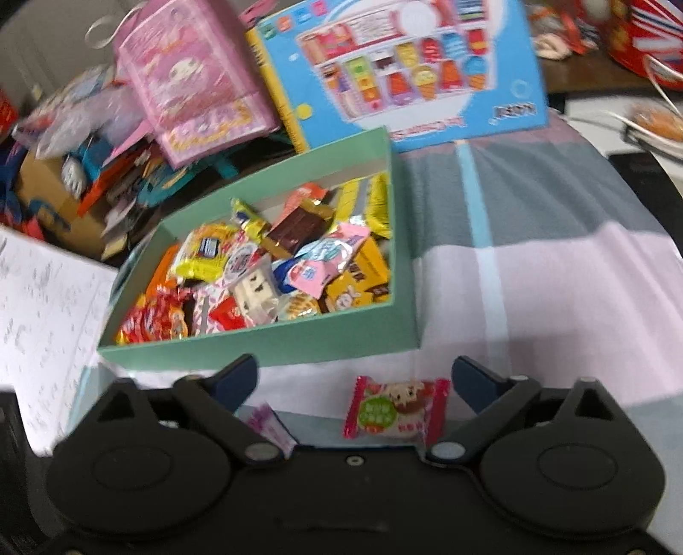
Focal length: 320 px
<question>Looking at this photo, is the surface at [165, 51] farther from the camera than the surface at [432, 413]? Write 1 for yes and 0 for no.</question>
<answer>1</answer>
<question>Of the surface at [302, 127] and the surface at [457, 171], which sits deeper in the scene?</question>
<answer>surface at [302, 127]</answer>
<question>Tell me the distance from the camera to the surface at [312, 290]. Answer in centimeters. Digits only.</question>
<answer>24.5</answer>
<question>Give me the range from the camera to the surface at [183, 103]. Answer in centimeters. Digits only.</question>
<answer>35.7</answer>
